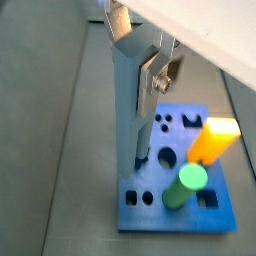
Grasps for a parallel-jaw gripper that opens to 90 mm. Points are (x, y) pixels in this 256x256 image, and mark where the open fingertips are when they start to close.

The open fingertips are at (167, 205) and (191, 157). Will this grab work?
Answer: Yes

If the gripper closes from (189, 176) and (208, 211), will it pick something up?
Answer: No

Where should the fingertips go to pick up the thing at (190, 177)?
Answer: [[178, 165], [194, 205]]

